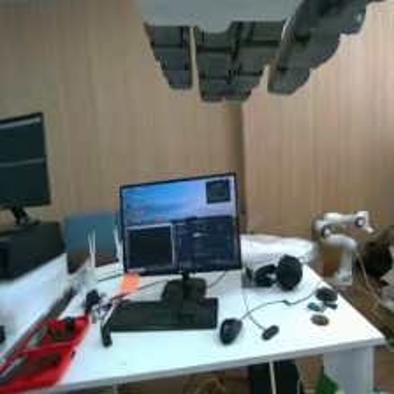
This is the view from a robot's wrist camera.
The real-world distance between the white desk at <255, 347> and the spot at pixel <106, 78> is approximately 9 ft.
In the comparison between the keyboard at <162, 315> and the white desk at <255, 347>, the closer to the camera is the white desk.
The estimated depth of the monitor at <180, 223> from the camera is 4 ft.
